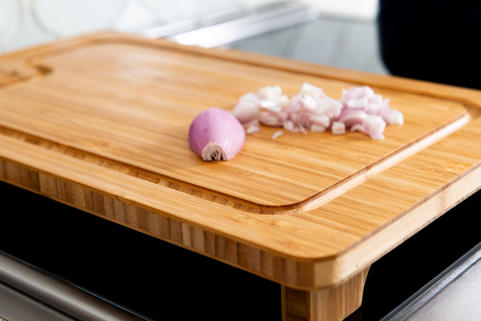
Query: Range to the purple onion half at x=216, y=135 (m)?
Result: roughly 0.60m
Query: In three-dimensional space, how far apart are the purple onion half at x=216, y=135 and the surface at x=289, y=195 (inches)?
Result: roughly 3in
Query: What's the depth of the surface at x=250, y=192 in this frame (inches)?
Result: roughly 22in
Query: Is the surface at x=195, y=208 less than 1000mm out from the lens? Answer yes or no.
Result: yes
